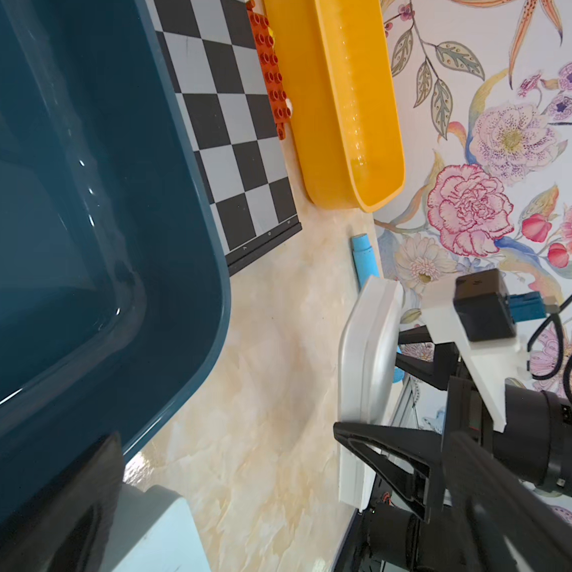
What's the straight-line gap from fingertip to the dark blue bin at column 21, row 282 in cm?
15.9
